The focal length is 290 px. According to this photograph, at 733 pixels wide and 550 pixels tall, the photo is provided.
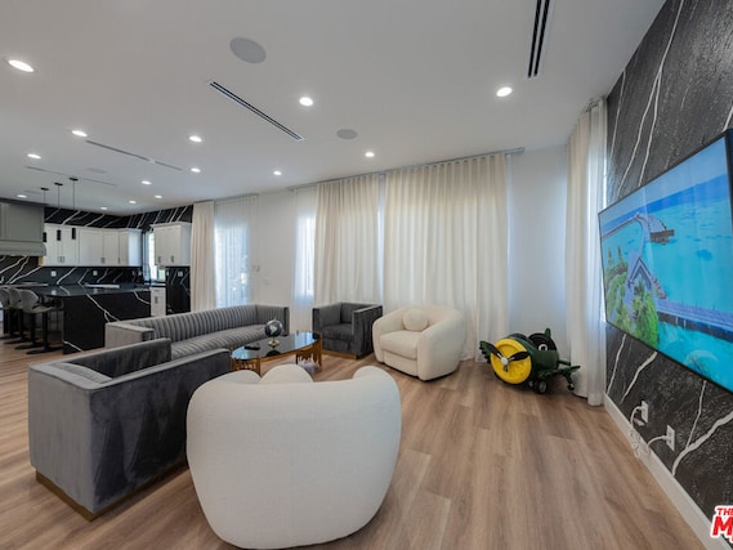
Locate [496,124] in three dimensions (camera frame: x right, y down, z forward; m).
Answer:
(1.37, -1.59, 3.08)

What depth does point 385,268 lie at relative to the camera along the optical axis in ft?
14.8

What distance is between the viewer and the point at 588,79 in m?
2.36

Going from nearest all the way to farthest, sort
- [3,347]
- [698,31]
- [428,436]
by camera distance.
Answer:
[698,31] → [428,436] → [3,347]

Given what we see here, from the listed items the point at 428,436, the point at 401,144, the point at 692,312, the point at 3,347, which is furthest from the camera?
the point at 3,347

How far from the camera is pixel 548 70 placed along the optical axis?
223cm

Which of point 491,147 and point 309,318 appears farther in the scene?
point 309,318

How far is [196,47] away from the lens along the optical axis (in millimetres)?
1920

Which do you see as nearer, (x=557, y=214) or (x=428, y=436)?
(x=428, y=436)

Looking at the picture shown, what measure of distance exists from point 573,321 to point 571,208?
117 cm

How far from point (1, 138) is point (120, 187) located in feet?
6.66

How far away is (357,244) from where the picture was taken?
15.7ft

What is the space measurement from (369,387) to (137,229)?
29.6 ft

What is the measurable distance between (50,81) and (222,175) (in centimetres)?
244

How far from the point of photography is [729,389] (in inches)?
41.5

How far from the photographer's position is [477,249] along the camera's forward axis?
3.94 metres

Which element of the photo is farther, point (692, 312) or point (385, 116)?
point (385, 116)

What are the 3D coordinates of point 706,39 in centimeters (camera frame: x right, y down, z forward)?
(161, -112, 140)

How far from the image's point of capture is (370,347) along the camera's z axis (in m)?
4.23

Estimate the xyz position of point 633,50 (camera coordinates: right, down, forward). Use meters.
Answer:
(1.87, -1.57, 2.07)

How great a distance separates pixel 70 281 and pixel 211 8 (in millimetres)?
9028

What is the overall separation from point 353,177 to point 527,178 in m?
2.55

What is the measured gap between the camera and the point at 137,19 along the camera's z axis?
1.70 m
